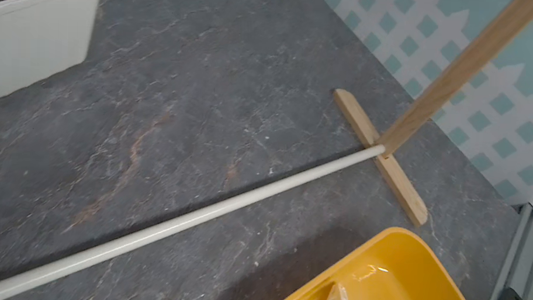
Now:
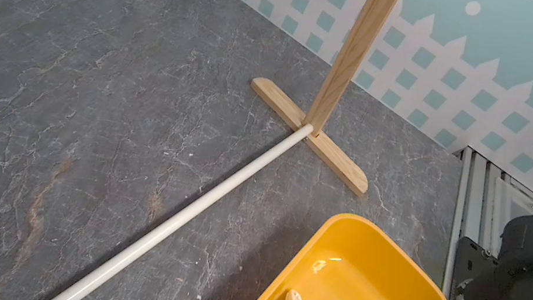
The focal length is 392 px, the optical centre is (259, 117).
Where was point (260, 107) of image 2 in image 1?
[334, 112]
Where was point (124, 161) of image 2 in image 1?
[210, 128]
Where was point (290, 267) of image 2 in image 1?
[340, 263]
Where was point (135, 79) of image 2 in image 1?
[230, 58]
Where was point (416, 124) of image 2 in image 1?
[479, 167]
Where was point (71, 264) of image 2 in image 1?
[157, 202]
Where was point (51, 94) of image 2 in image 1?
[160, 54]
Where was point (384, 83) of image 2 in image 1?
[455, 120]
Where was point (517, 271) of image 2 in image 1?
out of view
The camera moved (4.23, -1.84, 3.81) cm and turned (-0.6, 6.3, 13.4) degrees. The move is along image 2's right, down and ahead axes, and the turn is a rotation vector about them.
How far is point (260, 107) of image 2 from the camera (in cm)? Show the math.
Same point in image 1: (334, 112)
Lens distortion: small
With the camera's turn undone = (334, 112) rotated by (0.6, -6.3, -13.4) degrees = (287, 96)
Shift in x = 287 - 260 = 27 px
Pixels from centre = 287 - 259 = 28 px
Depth = (focal length * move right - pixels from centre * move ahead) / shift = (392 * 4.23 - 28 * 3.81) / 27 = (1658.16 - 106.68) / 27 = 1551.48 / 27 = 57.5 cm
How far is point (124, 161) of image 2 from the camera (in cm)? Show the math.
Same point in image 1: (210, 128)
Lens distortion: small
With the camera's turn undone = (210, 128) rotated by (0.6, -6.3, -13.4) degrees = (169, 140)
Shift in x = 169 - 124 = 45 px
Pixels from centre = 169 - 259 = -90 px
Depth = (focal length * move right - pixels from centre * move ahead) / shift = (392 * 4.23 - (-90) * 3.81) / 45 = (1658.16 - (-342.9)) / 45 = 2001.06 / 45 = 44.5 cm
